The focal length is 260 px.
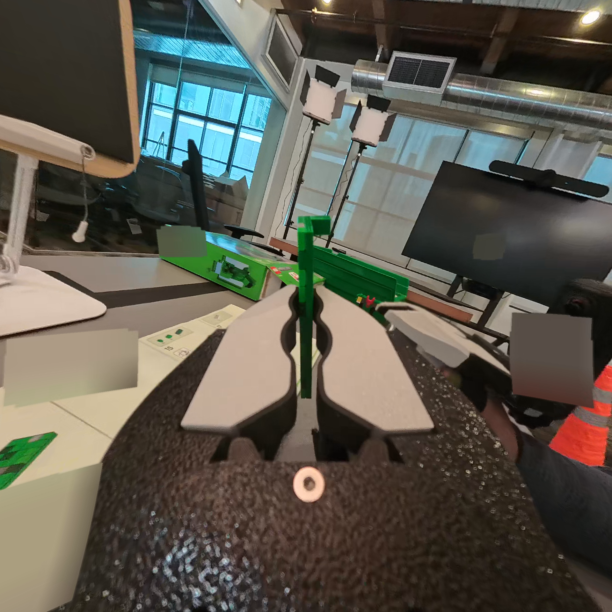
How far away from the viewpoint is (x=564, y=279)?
236.0cm

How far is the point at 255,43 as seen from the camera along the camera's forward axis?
2964mm

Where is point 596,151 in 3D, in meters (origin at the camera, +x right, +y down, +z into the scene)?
(3.278, -1.741, 2.900)

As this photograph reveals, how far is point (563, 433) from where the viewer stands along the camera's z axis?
1340 mm

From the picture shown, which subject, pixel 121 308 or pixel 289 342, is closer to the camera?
pixel 289 342

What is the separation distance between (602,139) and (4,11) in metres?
4.74

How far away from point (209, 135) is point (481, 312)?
16.617ft

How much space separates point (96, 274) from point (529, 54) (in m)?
4.41

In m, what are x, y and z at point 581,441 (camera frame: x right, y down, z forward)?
(1.369, 0.675, 1.276)

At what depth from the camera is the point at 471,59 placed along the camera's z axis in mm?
2988

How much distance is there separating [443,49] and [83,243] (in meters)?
4.45

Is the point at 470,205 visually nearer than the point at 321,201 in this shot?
Yes

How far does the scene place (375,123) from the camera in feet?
6.29

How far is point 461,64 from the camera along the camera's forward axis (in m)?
3.04

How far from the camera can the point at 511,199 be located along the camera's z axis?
7.889ft

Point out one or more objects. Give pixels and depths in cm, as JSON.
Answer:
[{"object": "green brick plate", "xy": [305, 261], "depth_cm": 10.8}, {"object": "grey table", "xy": [132, 274], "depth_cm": 44.0}, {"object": "green box", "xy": [228, 265], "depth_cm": 52.0}, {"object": "orange cone", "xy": [589, 427], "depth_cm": 125.1}, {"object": "green tray", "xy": [360, 274], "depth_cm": 63.5}]

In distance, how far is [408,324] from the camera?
6.69 inches

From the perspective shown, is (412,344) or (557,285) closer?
(412,344)
